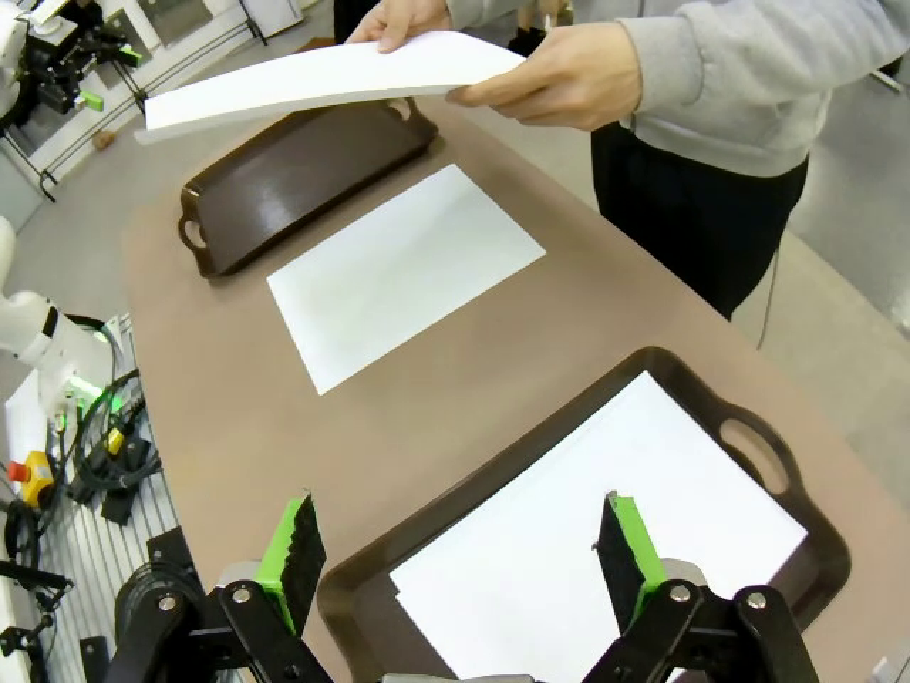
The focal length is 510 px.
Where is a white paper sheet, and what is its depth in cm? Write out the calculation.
Location: (437, 245)
Endpoints: (293, 336), (498, 207)
Apparent span = sqrt((498 - 293)^2 + (336 - 207)^2) = 242 px
Actual span: about 29.4 cm
Depth = focal length * actual span / apparent span = 510 * 29.4 / 242 = 62.0 cm
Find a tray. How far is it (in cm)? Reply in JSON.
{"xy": [377, 636], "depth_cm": 39.8}
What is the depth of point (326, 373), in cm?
55.2
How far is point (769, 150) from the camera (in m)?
0.48
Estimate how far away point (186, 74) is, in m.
3.40
